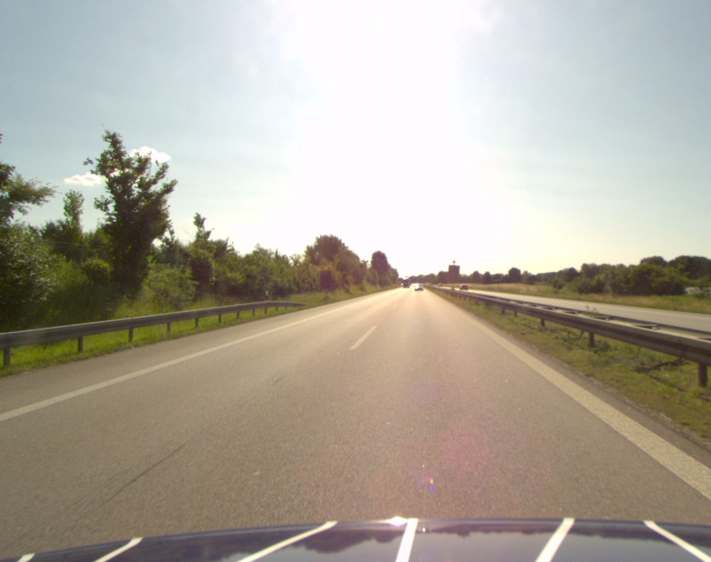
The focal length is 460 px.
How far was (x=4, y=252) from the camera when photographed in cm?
1467

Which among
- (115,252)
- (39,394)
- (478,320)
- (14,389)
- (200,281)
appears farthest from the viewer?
(200,281)

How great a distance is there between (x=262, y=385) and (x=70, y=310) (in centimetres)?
1300

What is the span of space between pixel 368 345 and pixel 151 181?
15944 millimetres

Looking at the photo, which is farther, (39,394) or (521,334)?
(521,334)

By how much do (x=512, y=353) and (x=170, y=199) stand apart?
18786 millimetres

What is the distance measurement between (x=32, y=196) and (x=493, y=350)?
582 inches

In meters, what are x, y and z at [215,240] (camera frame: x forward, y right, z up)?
(38.94, -10.83, 3.17)

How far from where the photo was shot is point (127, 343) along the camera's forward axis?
14.7m

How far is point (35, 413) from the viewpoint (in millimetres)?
7162

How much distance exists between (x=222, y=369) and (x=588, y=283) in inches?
2675

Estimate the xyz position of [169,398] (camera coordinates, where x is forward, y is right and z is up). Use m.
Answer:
(7.55, -2.80, -1.82)

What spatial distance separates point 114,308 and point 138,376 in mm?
12302

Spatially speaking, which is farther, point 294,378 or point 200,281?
point 200,281

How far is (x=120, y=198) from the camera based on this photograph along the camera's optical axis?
73.4 ft

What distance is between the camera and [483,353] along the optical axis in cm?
1032

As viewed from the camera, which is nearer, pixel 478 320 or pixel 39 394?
pixel 39 394

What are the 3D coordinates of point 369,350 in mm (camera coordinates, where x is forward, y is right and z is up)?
(11618, 450, -1748)

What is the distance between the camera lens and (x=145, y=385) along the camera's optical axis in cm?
879

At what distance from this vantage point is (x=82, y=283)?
2164 cm

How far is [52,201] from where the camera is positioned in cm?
1667

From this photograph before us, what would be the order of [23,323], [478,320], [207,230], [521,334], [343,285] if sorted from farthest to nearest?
1. [343,285]
2. [207,230]
3. [478,320]
4. [23,323]
5. [521,334]

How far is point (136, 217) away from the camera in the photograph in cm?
2292
